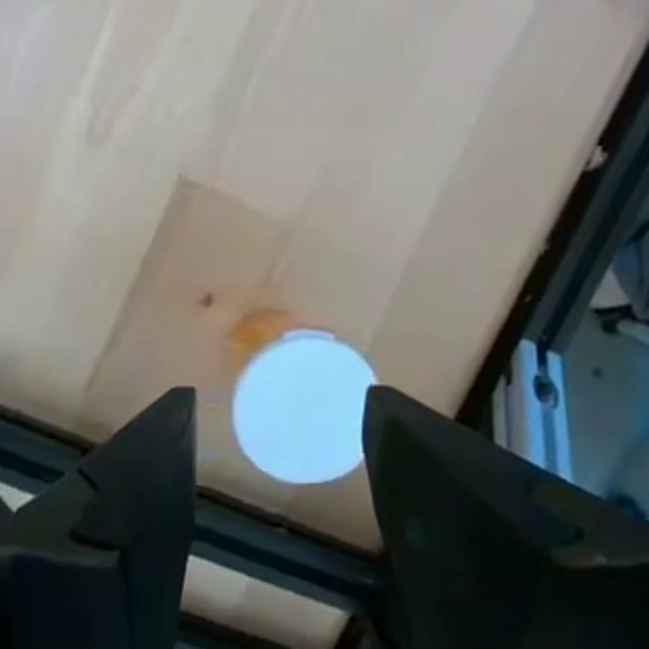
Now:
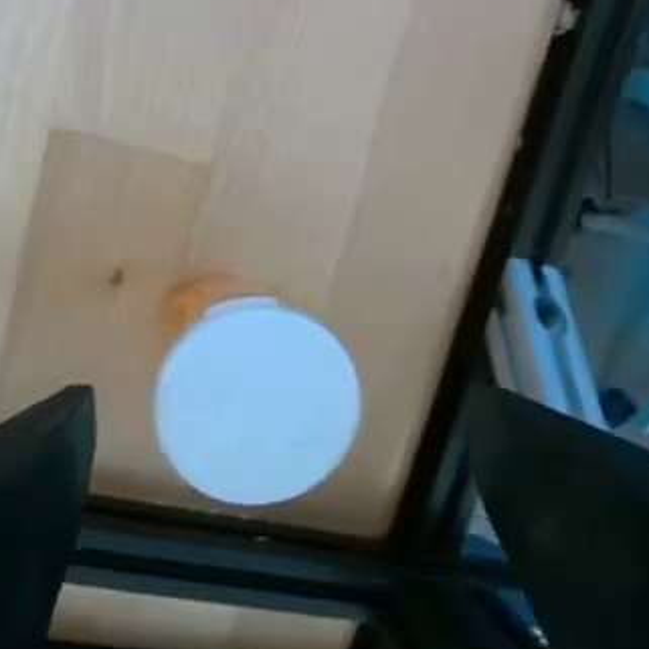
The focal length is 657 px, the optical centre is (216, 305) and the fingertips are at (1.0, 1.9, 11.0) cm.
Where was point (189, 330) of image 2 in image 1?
[264, 349]
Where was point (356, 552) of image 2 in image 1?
[352, 555]
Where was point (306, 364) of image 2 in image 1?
[350, 393]
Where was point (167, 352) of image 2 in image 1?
[246, 364]
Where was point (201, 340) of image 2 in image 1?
[273, 358]
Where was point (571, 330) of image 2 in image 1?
[560, 407]
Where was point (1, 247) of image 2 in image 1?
[123, 263]
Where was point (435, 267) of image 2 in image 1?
[458, 336]
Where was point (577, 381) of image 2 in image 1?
[558, 446]
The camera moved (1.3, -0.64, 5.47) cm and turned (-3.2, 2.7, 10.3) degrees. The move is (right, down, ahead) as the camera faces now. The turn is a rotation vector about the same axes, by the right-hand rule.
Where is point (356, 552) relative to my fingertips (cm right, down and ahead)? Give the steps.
In image 1: (352, 555)
Lens distortion: small
Corrected for the turn = (352, 555) rotated by (3.2, -2.7, -10.3) degrees = (356, 487)
Shift in y = 487 − 552 = -65 px
Pixels from centre = 487 − 305 = 182 px
Depth = (focal length × move down − pixels from centre × move ahead) ÷ shift = (657 × (-0.64) − 182 × 5.47) ÷ (-65) = (-420.48 − 995.54) ÷ (-65) = -1416.02 ÷ (-65) = 21.8 cm
Right of the camera = (x − centre x) × depth ÷ focal length = (356 − 216) × 21.8 ÷ 657 = 4.6 cm
Down from the camera = (y − centre y) × depth ÷ focal length = (552 − 305) × 21.8 ÷ 657 = 8.2 cm
From the fingertips = (right, down, depth) − fingertips = (4.6, 8.2, 21.8) − (1.0, 1.9, 11.0) = (3.6, 6.3, 10.8) cm
Would the fingertips close on that exact spot? no
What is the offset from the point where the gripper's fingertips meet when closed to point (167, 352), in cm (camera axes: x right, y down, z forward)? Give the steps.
In image 1: (246, 364)
Lens distortion: small
Corrected for the turn = (246, 364) rotated by (3.2, -2.7, -10.3) degrees = (222, 324)
Shift in x = 222 − 167 = 55 px
Pixels from centre = 222 − 216 = 6 px
Depth = (focal length × move right − pixels from centre × move ahead) ÷ shift = (657 × 1.3 − 6 × 5.47) ÷ 55 = (854.1 − 32.82) ÷ 55 = 821.28 ÷ 55 = 14.9 cm
Right of the camera = (x − centre x) × depth ÷ focal length = (167 − 216) × 14.9 ÷ 657 = -1.1 cm
Down from the camera = (y − centre y) × depth ÷ focal length = (352 − 305) × 14.9 ÷ 657 = 1.1 cm
From the fingertips = (right, down, depth) − fingertips = (-1.1, 1.1, 14.9) − (1.0, 1.9, 11.0) = (-2.1, -0.8, 3.9) cm
Would the fingertips close on that exact spot? no
